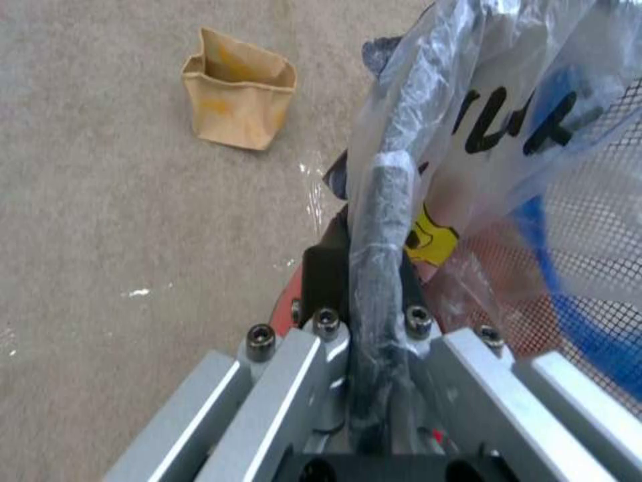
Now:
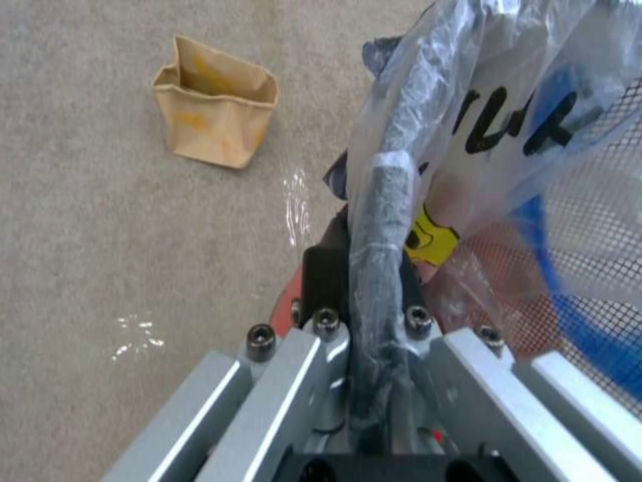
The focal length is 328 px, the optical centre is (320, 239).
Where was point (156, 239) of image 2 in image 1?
[186, 217]
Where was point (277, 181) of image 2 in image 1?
[296, 163]
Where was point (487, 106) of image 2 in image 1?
moved
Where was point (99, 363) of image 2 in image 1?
[139, 327]
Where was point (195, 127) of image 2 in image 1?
[219, 113]
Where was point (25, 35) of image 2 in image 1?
[59, 32]
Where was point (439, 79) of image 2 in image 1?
moved
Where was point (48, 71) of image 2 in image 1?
[82, 64]
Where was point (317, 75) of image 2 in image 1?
[330, 64]
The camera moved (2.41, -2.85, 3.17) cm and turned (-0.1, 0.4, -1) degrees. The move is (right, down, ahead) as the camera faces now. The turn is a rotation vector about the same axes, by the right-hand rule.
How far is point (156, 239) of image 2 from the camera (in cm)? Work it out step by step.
Same point in image 1: (186, 217)
Lens distortion: small
Corrected for the turn = (186, 217) rotated by (0.1, -0.4, 1) degrees = (184, 214)
Parallax in x = 184 - 156 = 28 px
Pixels from centre = 184 - 320 = -136 px
Depth = (focal length · move right - pixels from centre · move ahead) / parallax = (328 · 2.41 - (-136) · 3.17) / 28 = (790.48 - (-431.12)) / 28 = 1221.6 / 28 = 43.6 cm
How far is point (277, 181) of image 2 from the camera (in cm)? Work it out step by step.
Same point in image 1: (296, 163)
Lens distortion: small, but non-square pixels can throw off triangulation
Estimated depth ≈ 52.0 cm
